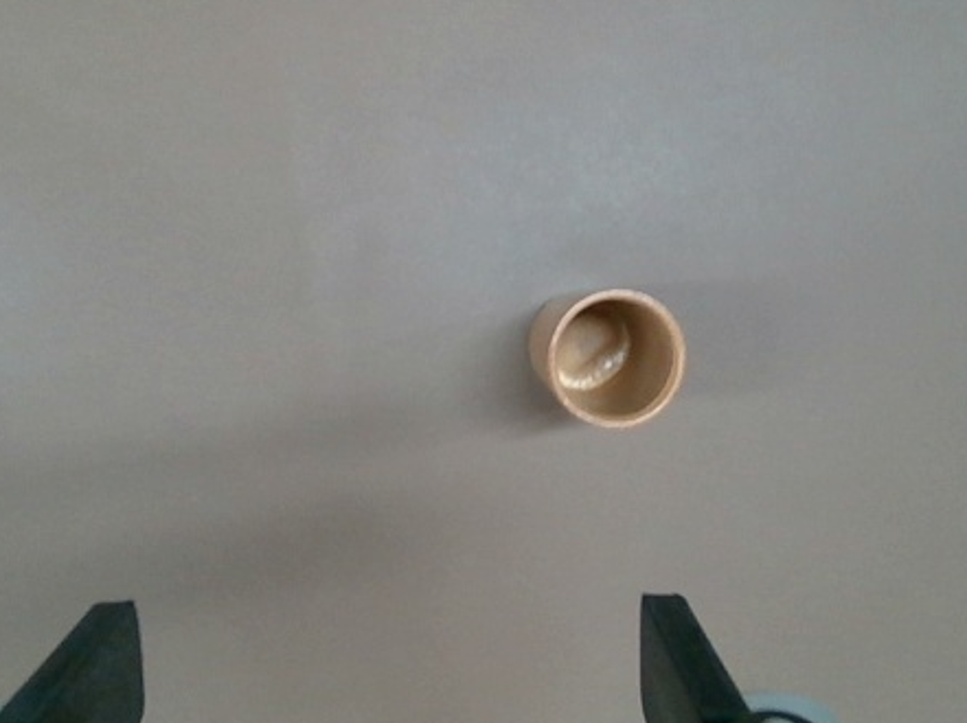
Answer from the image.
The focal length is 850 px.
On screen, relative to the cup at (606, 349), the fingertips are lower.
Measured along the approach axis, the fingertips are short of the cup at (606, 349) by 0.43 m.
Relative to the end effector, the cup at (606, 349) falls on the right.
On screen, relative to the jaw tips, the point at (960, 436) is higher.
